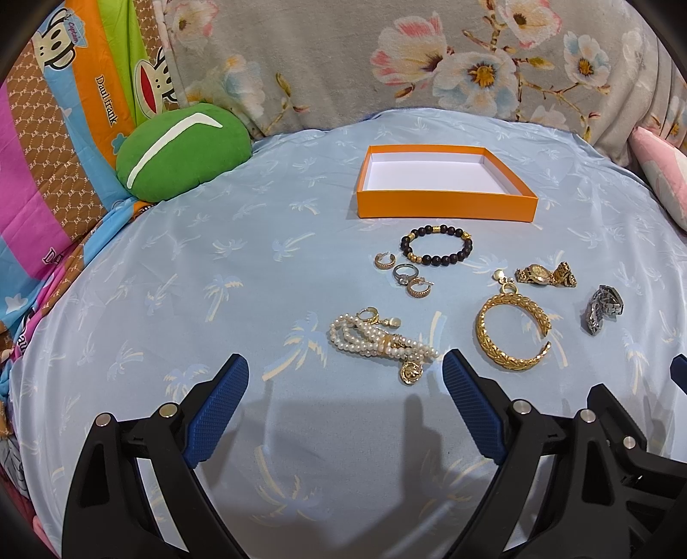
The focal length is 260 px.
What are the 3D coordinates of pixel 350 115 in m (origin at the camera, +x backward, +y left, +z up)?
(-0.573, -0.016, 0.411)

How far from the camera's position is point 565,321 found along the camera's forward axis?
0.479 ft

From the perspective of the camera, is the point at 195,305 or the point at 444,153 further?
the point at 444,153

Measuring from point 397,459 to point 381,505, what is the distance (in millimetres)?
26

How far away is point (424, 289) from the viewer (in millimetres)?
195

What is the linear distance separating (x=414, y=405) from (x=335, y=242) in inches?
6.71

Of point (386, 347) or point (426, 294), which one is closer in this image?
point (386, 347)

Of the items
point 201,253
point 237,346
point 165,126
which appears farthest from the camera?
point 165,126

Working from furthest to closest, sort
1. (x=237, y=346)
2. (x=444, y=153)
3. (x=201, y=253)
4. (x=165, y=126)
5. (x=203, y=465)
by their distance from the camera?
1. (x=165, y=126)
2. (x=444, y=153)
3. (x=201, y=253)
4. (x=237, y=346)
5. (x=203, y=465)

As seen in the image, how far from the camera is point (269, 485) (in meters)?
0.10

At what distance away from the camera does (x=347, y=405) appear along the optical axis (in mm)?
136

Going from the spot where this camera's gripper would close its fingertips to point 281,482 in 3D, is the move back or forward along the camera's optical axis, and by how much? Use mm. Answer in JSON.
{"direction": "back", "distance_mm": 26}

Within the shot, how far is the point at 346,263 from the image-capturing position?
0.751 ft

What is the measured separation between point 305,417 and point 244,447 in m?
0.04

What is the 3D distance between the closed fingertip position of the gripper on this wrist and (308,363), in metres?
0.04

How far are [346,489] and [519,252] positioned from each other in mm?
238

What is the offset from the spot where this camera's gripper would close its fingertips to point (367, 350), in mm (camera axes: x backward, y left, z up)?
(-25, -15, -8)

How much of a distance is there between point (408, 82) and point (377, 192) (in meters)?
0.44

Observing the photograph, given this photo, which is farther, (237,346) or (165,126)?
(165,126)

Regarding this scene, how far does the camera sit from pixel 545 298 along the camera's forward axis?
0.545 feet

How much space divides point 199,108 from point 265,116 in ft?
0.66

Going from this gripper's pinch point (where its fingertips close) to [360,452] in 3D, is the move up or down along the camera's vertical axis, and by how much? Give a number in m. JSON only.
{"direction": "down", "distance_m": 0.054}

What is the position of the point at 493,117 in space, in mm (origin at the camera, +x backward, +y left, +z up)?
(-492, -375, 406)

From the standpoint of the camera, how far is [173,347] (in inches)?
7.06

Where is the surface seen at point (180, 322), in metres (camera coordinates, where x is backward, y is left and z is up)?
(-0.198, 0.143, -0.038)

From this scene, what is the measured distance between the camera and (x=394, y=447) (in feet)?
0.37

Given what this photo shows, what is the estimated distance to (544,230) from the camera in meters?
0.23
